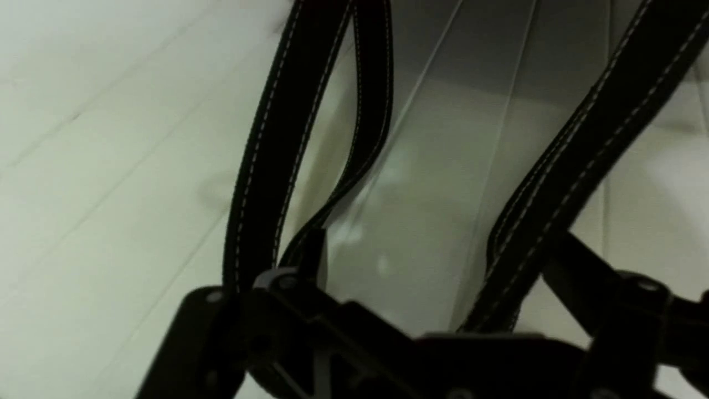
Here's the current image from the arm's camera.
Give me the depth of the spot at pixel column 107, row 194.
0.285 meters.
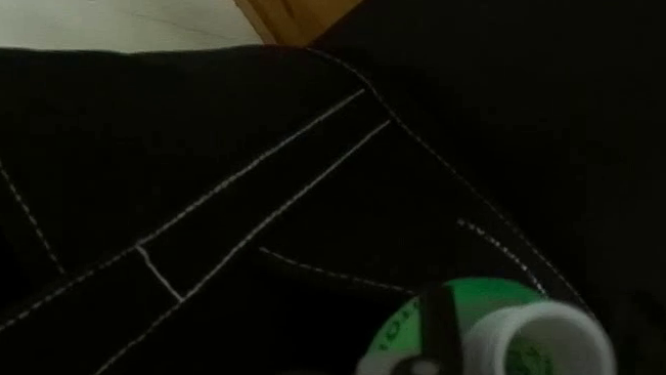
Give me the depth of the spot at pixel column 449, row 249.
0.369 meters.
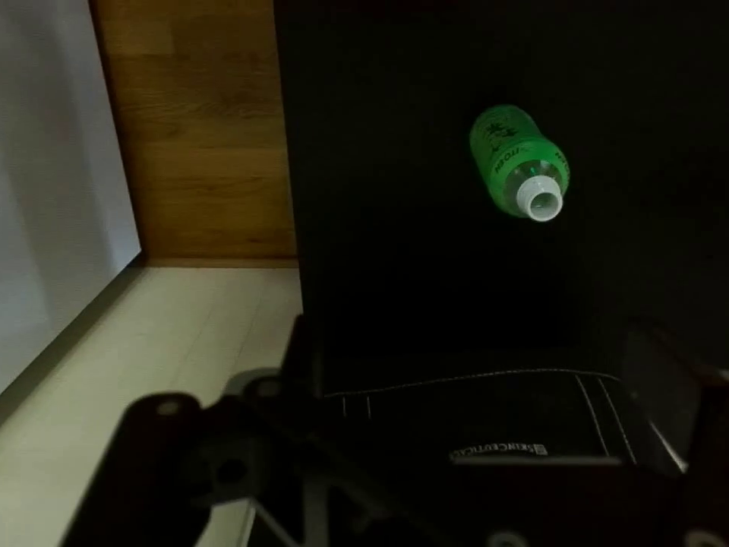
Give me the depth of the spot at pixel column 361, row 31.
0.550 meters.
